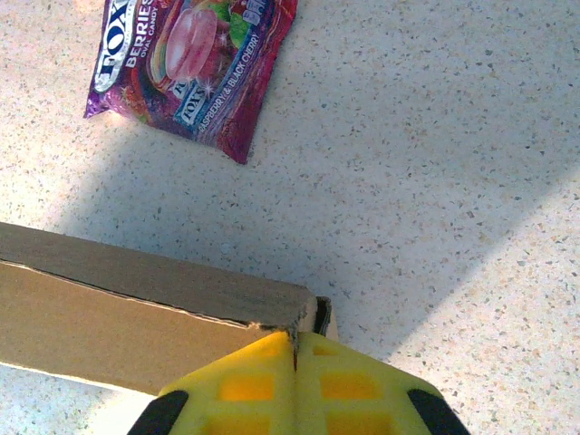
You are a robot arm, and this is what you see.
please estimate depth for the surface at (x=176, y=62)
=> 0.239 m.
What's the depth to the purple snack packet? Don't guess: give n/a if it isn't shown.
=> 0.237 m.
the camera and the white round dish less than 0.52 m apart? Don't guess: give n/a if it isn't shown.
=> n/a
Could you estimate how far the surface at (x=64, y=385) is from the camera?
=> 0.285 m.
